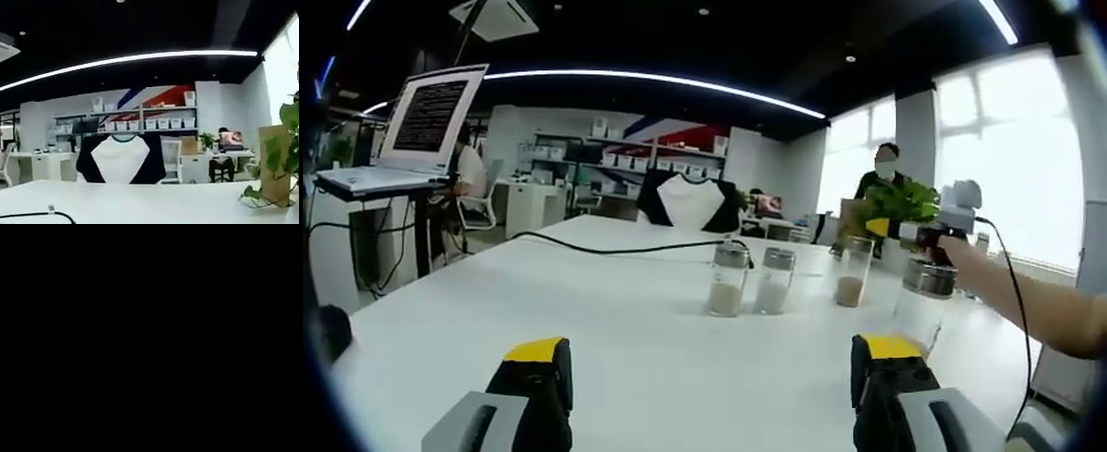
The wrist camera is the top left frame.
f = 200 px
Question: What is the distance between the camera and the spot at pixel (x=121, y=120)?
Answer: 500 centimetres

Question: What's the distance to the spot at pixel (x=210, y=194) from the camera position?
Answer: 67 centimetres

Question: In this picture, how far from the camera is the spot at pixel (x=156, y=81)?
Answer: 516 centimetres

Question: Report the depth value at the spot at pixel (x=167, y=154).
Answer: 239 centimetres

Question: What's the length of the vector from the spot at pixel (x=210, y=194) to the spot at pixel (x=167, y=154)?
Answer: 174 centimetres

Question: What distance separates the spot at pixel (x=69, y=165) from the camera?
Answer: 350 centimetres

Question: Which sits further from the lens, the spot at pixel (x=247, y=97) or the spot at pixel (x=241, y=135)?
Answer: the spot at pixel (x=247, y=97)

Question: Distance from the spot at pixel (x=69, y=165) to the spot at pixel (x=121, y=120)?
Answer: 193 centimetres

